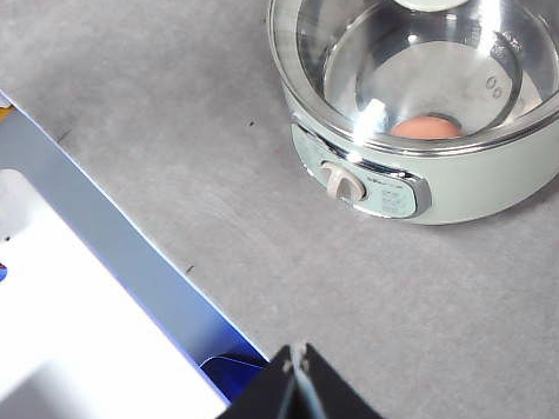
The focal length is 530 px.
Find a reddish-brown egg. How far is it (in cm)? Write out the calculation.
Position in the image: (426, 128)
Edge pixels: (394, 127), (458, 127)
Span in the image = 458 − 394 = 64 px
Actual span ≈ 5.3 cm
Depth = focal length × actual span ÷ span in the image = 530 × 5.3 ÷ 64 = 43.9 cm
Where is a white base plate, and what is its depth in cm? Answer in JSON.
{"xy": [41, 317], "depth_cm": 49.8}
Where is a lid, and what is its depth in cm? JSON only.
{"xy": [524, 46], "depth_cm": 44.3}
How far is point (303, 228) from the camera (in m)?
0.48
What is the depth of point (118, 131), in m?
0.56
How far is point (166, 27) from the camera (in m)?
0.59
